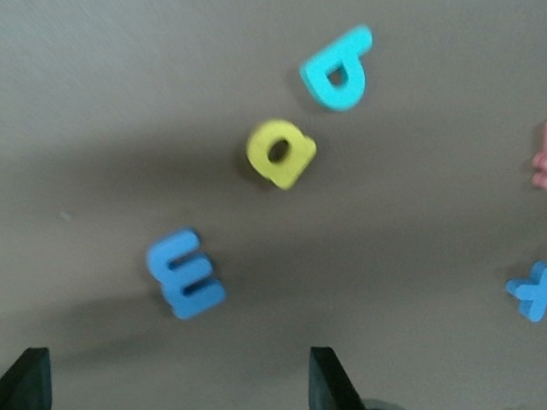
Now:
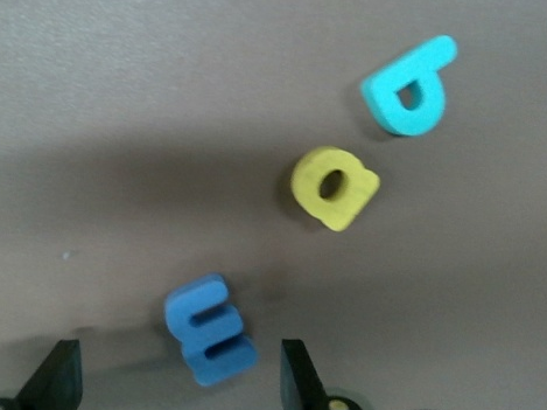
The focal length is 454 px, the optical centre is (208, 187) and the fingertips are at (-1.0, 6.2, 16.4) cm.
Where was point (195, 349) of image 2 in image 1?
[173, 289]
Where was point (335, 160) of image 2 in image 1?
[279, 130]
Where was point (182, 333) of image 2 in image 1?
[162, 276]
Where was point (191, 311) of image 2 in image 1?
[168, 258]
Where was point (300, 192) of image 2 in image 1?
[253, 157]
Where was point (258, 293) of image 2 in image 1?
[223, 242]
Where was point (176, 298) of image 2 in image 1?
[156, 248]
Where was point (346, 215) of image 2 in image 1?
[291, 175]
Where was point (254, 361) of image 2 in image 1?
[223, 297]
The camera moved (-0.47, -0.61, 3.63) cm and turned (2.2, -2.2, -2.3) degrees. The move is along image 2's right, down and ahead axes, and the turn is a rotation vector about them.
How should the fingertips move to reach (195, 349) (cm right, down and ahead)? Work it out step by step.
Match in image 1: (173, 289)
Lens distortion: small
With the camera's turn undone = (173, 289) rotated by (-2.2, 2.2, 2.3) degrees = (186, 306)
Parallax in y = 306 − 349 = -43 px
Pixels from centre = 306 − 187 = 119 px
Depth = (focal length × move down − pixels from centre × move ahead) / parallax = (454 × (-0.61) − 119 × 3.63) / (-43) = (-276.94 − 431.97) / (-43) = -708.91 / (-43) = 16.5 cm
Right of the camera = (x − centre x) × depth / focal length = (195 − 208) × 16.5 / 454 = -0.5 cm
Down from the camera = (y − centre y) × depth / focal length = (349 − 187) × 16.5 / 454 = 5.9 cm
From the fingertips = (right, down, depth) − fingertips = (-0.5, 5.9, 16.5) − (-1.0, 6.2, 16.4) = (0.5, -0.3, 0.1) cm
Between the fingers? yes
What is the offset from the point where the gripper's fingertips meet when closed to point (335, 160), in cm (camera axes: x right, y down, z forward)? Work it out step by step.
Match in image 1: (279, 130)
Lens distortion: small
With the camera's turn undone = (279, 130) rotated by (-2.2, 2.2, 2.3) degrees = (299, 151)
Parallax in x = 299 − 335 = -36 px
Pixels from centre = 299 − 208 = 91 px
Depth = (focal length × move right − pixels from centre × move ahead) / parallax = (454 × (-0.47) − 91 × 3.63) / (-36) = (-213.38 − 330.33) / (-36) = -543.71 / (-36) = 15.1 cm
Right of the camera = (x − centre x) × depth / focal length = (335 − 208) × 15.1 / 454 = 4.2 cm
Down from the camera = (y − centre y) × depth / focal length = (160 − 187) × 15.1 / 454 = -0.9 cm
From the fingertips = (right, down, depth) − fingertips = (4.2, -0.9, 15.1) − (-1.0, 6.2, 16.4) = (5.2, -7.1, -1.3) cm
Between the fingers? no
